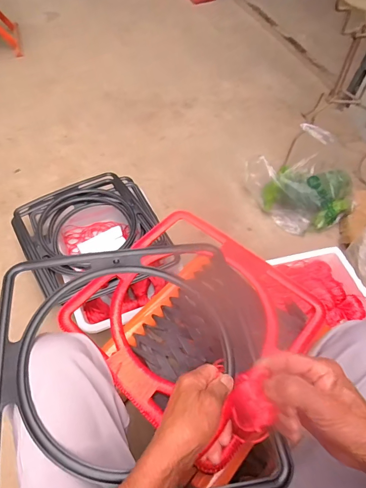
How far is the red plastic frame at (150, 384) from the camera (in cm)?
54.7
